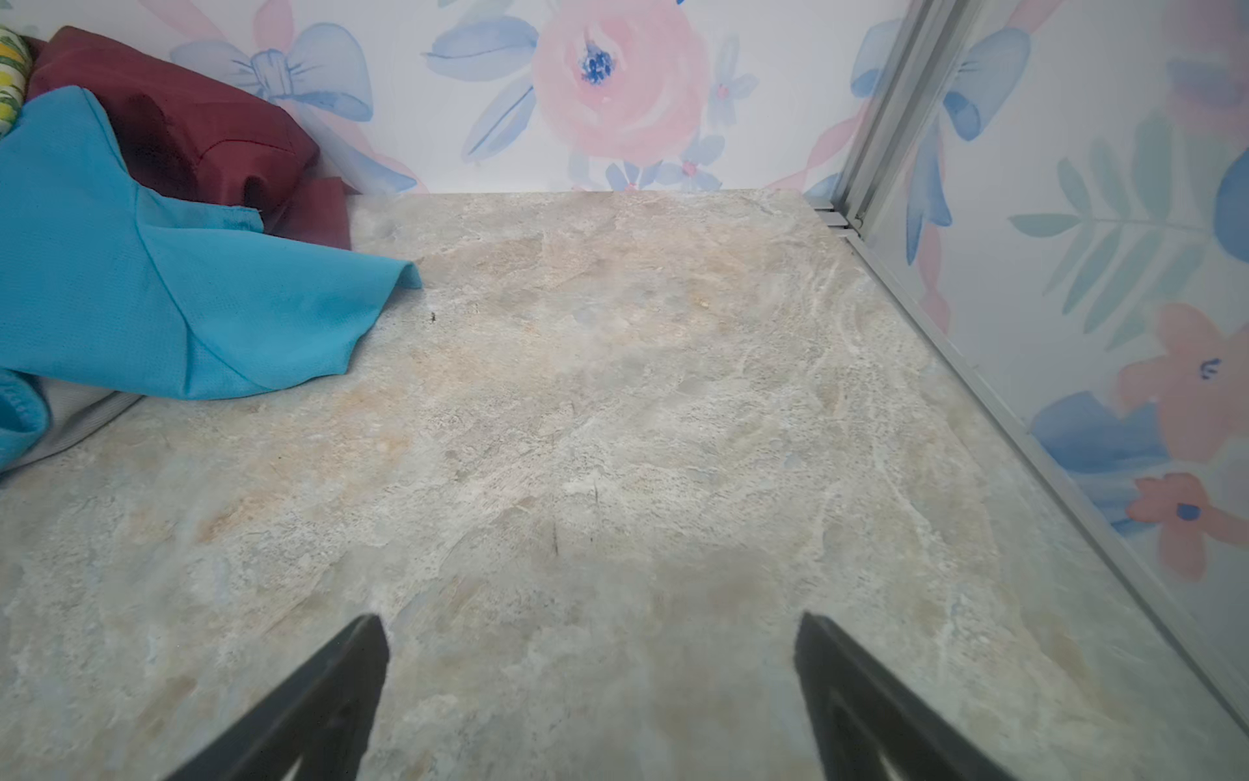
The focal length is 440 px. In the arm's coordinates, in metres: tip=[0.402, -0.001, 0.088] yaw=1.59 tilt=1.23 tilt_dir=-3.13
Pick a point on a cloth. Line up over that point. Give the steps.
Cloth: at (210, 144)
Where the gripper would land: (582, 714)
Offset right in the image ≈ -0.240 m
Offset up in the image ≈ 0.275 m
Image right, in the arm's axes = (cos(yaw), sin(yaw)) = (cos(1.59), sin(1.59)) = (-0.019, 1.000)
Image up, in the arm's axes = (-sin(yaw), cos(yaw)) = (-1.000, -0.019)
Move = offset right * image right + offset up * image up = -0.240 * (-0.019, 1.000) + 0.275 * (-1.000, -0.019) = (-0.270, -0.245) m
New position = tip + move = (0.402, -0.001) + (-0.270, -0.245) = (0.132, -0.246) m
Length of the move = sqrt((-0.270)^2 + (-0.245)^2) = 0.365 m
Lined up before moving (within 0.02 m)? 0.365 >= 0.02, so no
